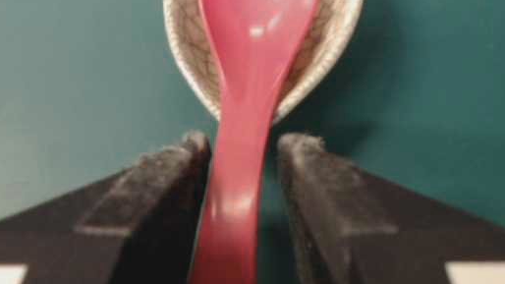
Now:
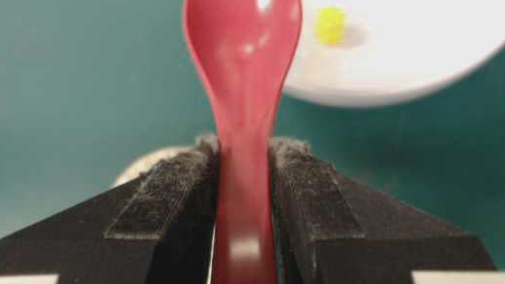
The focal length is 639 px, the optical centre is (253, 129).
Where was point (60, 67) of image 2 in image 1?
out of view
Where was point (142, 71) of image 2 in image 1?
out of view
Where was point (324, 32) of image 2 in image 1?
out of view
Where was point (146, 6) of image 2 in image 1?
out of view
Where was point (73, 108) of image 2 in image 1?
out of view
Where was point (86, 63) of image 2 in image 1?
out of view
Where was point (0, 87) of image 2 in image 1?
out of view
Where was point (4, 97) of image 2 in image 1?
out of view
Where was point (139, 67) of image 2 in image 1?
out of view
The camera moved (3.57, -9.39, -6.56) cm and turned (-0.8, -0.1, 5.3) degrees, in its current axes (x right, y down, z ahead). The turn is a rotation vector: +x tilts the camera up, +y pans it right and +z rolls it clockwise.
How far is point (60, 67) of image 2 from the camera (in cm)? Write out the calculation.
Same point in image 1: out of view, so can't triangulate
Estimated depth ≈ 34.7 cm
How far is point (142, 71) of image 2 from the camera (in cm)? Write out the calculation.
Same point in image 1: out of view, so can't triangulate
Estimated depth ≈ 33.9 cm
